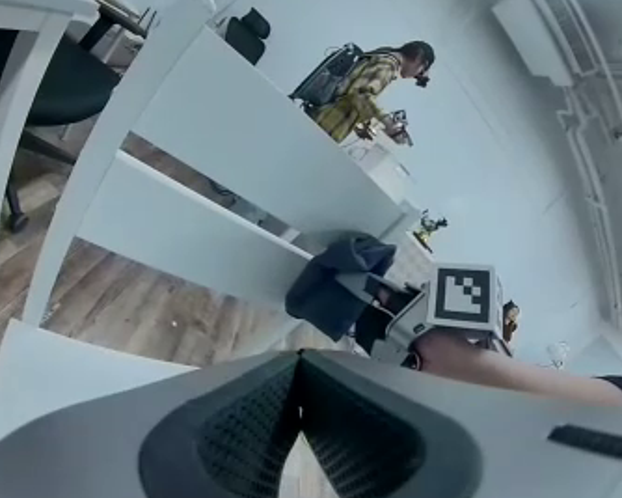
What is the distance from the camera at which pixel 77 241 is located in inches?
30.75

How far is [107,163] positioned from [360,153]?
1.536m

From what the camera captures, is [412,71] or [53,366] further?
[412,71]

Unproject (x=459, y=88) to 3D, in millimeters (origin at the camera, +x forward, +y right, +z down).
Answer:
(2338, 1481, -1546)

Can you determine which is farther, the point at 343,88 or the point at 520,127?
the point at 520,127

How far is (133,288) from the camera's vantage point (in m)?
0.868

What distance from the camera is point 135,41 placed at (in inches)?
50.44

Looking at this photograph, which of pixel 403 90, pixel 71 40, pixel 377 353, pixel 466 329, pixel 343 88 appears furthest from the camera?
pixel 403 90

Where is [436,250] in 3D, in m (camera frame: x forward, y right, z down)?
(3.215, 1.497, 0.038)

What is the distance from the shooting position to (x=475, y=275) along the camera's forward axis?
0.840 feet

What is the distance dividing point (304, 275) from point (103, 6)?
111.0 cm

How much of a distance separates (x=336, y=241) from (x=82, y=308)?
800 millimetres

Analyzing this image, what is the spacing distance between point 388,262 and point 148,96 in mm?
320

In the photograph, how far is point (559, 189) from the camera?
9.404 feet

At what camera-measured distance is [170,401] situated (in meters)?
0.077

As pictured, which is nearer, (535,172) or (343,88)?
(343,88)

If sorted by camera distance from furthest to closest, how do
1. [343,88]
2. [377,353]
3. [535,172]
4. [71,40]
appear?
[535,172] > [343,88] > [71,40] > [377,353]

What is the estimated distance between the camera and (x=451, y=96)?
7.795 ft

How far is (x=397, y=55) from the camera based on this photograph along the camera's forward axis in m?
1.332

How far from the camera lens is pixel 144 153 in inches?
53.31

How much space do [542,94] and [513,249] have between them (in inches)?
74.83

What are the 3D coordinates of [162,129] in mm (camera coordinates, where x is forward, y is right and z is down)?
(189, -115, -91)

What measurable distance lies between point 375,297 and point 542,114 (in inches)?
142.83
